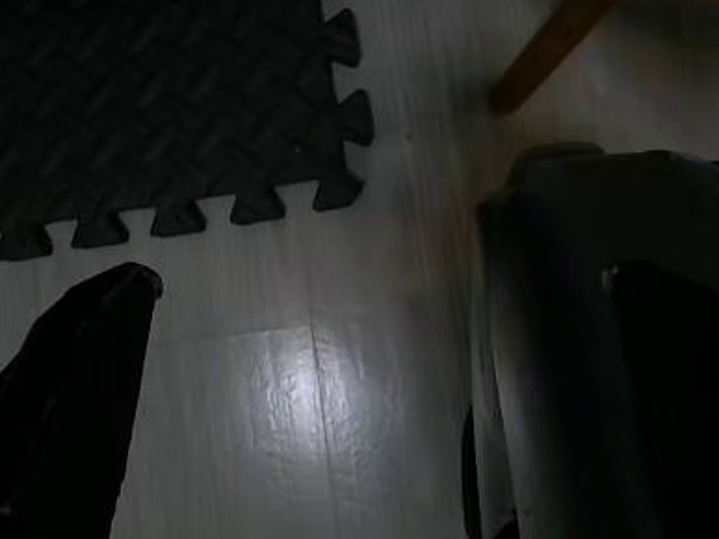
### What distance is there between the surface at (459, 34) and the surface at (383, 222)? Measure in cm. Digits only.
13.2

### Let me know the depth of the surface at (225, 292). Measure in cm. Digits only.
49.6

### Measure how far the surface at (41, 2) and the surface at (348, 86) are from each other. Measure in cm. Digits only.
20.7

### distance camera the surface at (459, 34)
Measure in cm. Digits only.
48.5

### how far away is the surface at (383, 222) from the camera in this shot
Measure in cm. Digits only.
49.2

### Please report the distance between the lens and the surface at (41, 2). Measure in cm. Digits only.
47.4

